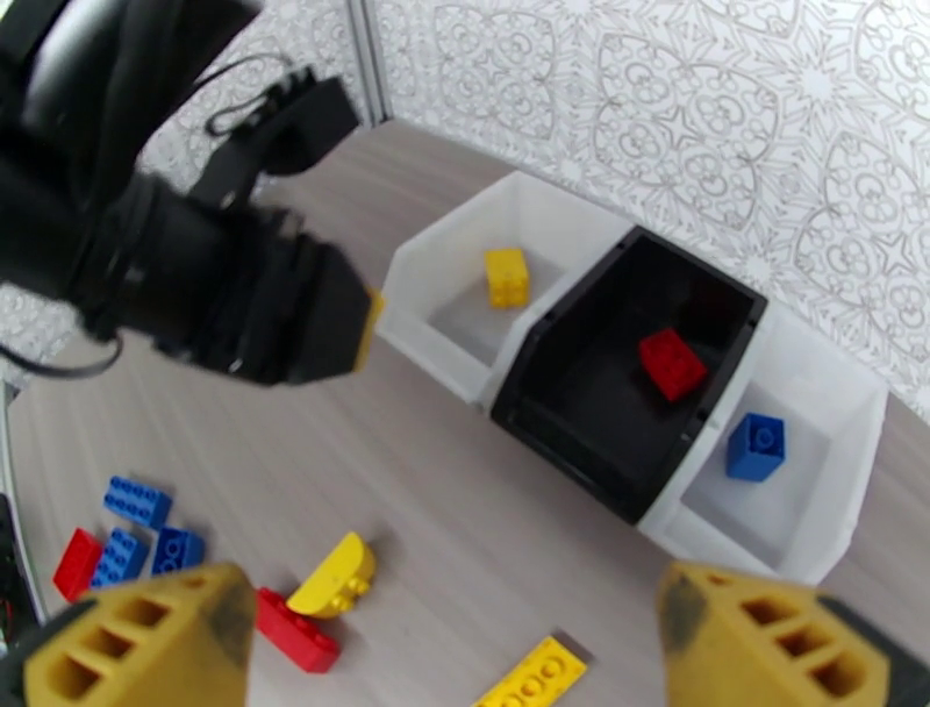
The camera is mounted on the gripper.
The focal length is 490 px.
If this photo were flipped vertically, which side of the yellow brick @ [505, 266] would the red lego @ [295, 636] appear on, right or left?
left
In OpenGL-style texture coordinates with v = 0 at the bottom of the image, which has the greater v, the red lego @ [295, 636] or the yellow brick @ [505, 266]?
the yellow brick
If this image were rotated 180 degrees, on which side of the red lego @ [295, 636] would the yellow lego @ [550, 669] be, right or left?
left
